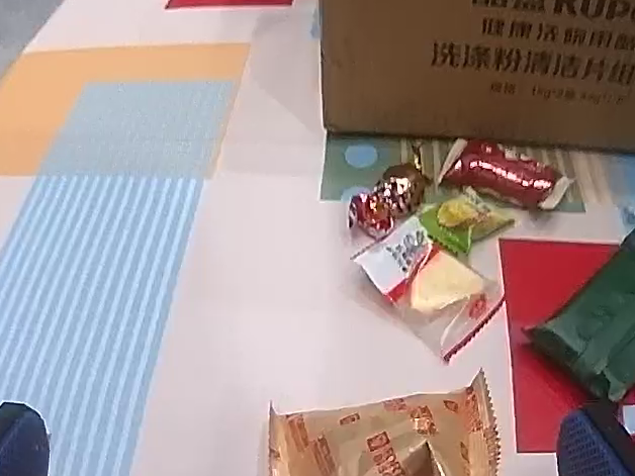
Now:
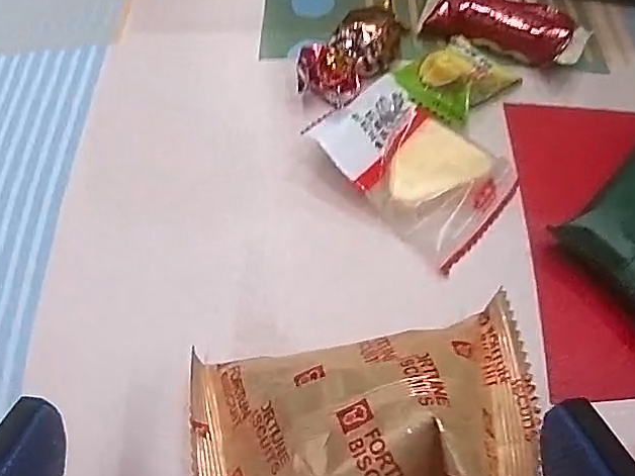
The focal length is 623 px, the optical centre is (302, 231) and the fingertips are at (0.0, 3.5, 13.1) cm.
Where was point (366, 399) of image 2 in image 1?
[386, 432]
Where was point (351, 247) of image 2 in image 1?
[381, 340]
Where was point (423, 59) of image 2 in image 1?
[440, 204]
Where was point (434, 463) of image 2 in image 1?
[426, 471]
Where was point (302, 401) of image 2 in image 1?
[345, 434]
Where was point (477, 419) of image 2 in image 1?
[457, 450]
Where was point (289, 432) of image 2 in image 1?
[336, 453]
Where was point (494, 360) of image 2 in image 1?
[474, 416]
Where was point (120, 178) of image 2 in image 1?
[216, 283]
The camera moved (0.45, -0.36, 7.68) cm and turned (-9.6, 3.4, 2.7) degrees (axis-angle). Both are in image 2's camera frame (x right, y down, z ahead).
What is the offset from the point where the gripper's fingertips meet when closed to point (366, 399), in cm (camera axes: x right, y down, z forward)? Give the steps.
Same point in image 1: (386, 432)
Lens distortion: too large to triangulate
Estimated depth ≈ 12.0 cm
Right of the camera = (x − centre x) × depth ÷ focal length = (366 − 302) × 12.0 ÷ 623 = 1.2 cm
Down from the camera = (y − centre y) × depth ÷ focal length = (399 − 231) × 12.0 ÷ 623 = 3.2 cm
From the fingertips = (right, down, depth) − fingertips = (1.2, 3.2, 12.0) − (0.0, 3.5, 13.1) = (1.2, -0.3, -1.1) cm
Between the fingers? yes
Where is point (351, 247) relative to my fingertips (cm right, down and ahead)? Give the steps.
Same point in image 1: (381, 340)
Lens distortion: too large to triangulate
Estimated depth ≈ 17.7 cm
Right of the camera = (x − centre x) × depth ÷ focal length = (351 − 302) × 17.7 ÷ 623 = 1.4 cm
Down from the camera = (y − centre y) × depth ÷ focal length = (247 − 231) × 17.7 ÷ 623 = 0.5 cm
From the fingertips = (right, down, depth) − fingertips = (1.4, 0.5, 17.7) − (0.0, 3.5, 13.1) = (1.4, -3.0, 4.6) cm
Between the fingers? no
